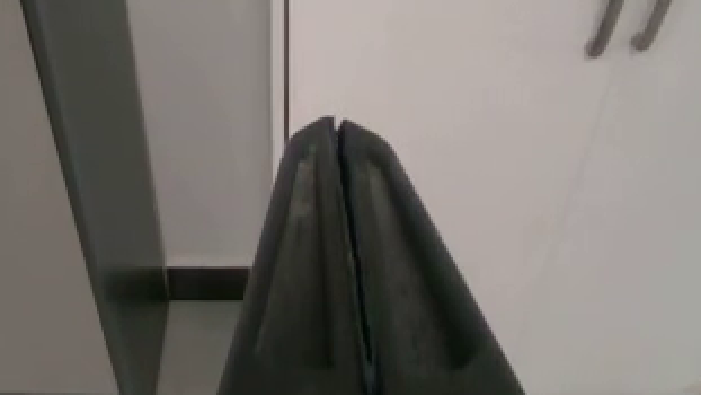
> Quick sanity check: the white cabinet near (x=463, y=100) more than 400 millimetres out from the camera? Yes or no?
yes
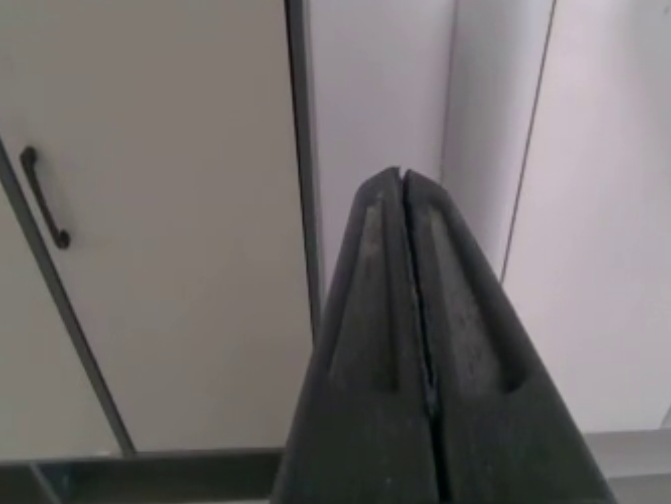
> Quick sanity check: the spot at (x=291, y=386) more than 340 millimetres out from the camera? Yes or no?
yes
